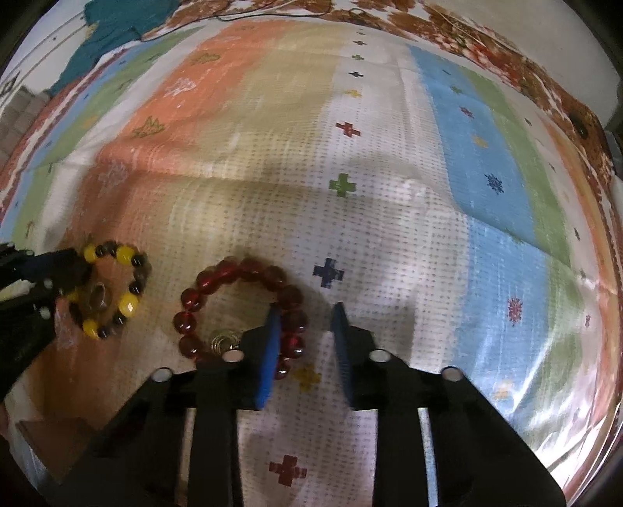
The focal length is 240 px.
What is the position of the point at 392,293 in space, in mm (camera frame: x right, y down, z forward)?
(44, 21, 123)

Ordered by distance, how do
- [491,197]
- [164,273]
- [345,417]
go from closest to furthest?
[345,417] → [164,273] → [491,197]

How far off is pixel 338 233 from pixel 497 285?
11.8 cm

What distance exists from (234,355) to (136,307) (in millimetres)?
87

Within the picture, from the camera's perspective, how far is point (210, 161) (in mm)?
150

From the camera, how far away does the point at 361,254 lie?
0.130m

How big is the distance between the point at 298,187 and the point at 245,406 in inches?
4.85

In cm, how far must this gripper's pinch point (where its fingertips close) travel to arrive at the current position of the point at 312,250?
3.9

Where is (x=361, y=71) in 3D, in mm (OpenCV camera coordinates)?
(58, -207, 208)

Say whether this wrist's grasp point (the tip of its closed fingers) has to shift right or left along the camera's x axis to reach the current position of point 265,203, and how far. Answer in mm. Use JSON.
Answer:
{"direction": "left", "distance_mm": 28}

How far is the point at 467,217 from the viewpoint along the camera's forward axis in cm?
13.3

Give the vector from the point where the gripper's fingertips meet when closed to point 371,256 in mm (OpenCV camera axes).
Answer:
(32, -36, 1)

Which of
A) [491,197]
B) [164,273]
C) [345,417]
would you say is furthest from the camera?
[491,197]

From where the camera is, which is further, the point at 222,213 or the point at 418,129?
the point at 418,129

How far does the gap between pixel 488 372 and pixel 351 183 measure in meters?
0.155

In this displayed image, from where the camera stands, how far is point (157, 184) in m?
0.143

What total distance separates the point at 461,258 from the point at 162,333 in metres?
0.185

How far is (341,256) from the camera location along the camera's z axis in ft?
0.426

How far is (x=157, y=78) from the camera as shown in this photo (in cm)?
19.8

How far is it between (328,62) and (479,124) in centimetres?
19.0

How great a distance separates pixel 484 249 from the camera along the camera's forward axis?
0.133m

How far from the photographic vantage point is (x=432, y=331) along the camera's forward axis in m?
0.117

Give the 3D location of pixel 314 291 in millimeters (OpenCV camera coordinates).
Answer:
(2, 19, 123)

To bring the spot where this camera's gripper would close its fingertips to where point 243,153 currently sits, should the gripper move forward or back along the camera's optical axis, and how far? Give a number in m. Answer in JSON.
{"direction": "forward", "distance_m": 0.023}

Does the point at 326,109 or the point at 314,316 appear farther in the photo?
the point at 326,109

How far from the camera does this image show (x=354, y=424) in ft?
0.325
